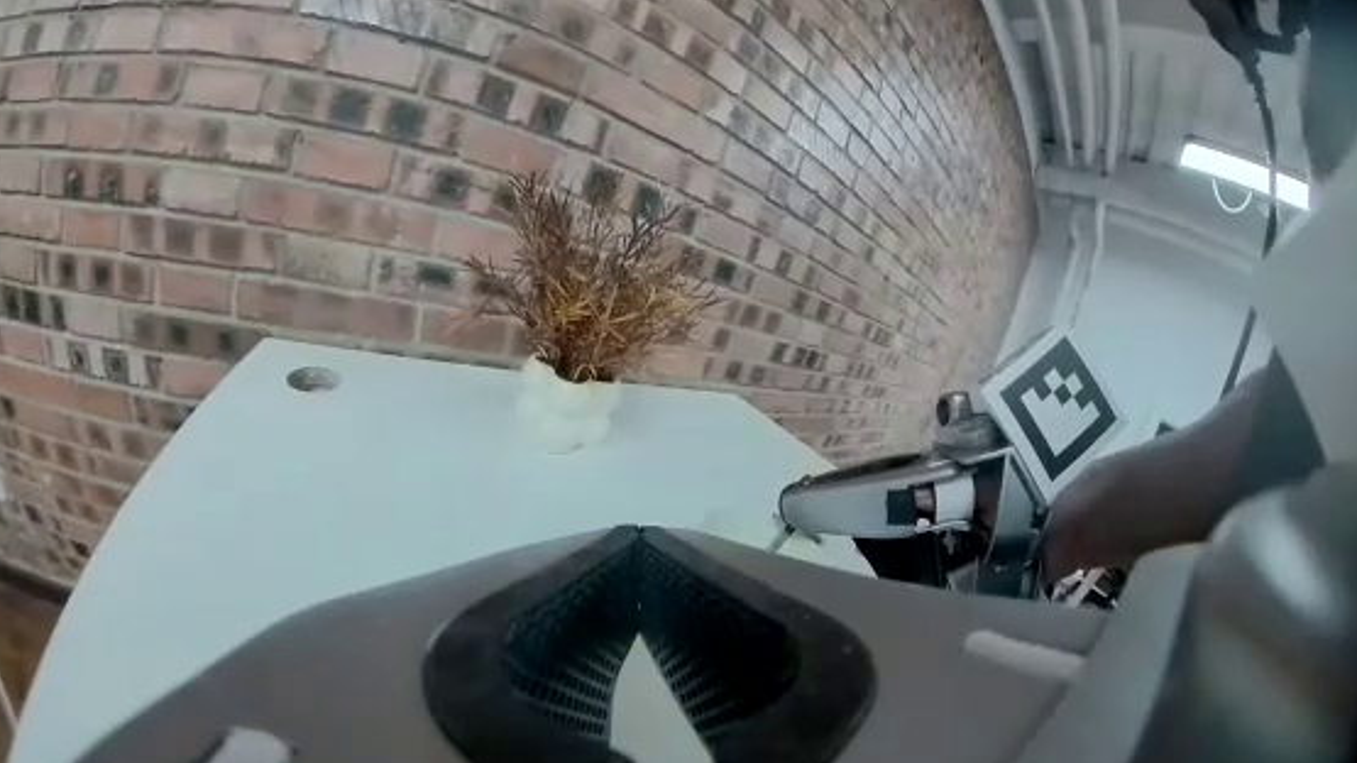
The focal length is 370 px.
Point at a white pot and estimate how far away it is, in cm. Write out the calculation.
Position in the image: (563, 419)
Opposite edges: (518, 397), (607, 425)
Apparent size = √((607 - 518)² + (425 - 397)²) = 93 px
Physical size ≈ 9.6 cm
Depth = focal length × physical size / apparent size = 370 × 9.6 / 93 = 38.2 cm
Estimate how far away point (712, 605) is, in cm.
7.0
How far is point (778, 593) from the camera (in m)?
0.064
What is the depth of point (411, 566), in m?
0.196
